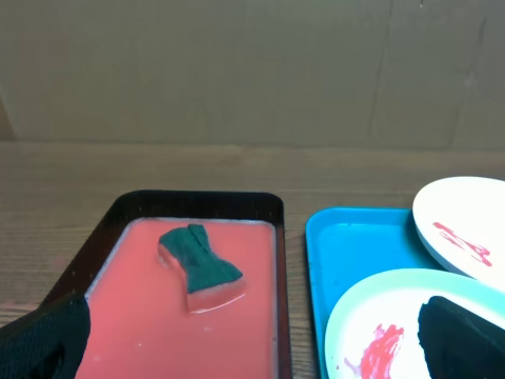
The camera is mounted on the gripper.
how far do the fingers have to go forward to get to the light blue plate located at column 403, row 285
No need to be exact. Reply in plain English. Around 165 mm forward.
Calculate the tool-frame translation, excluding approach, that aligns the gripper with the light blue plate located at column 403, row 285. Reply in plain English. Move the gripper 132 mm to the right and 138 mm down.
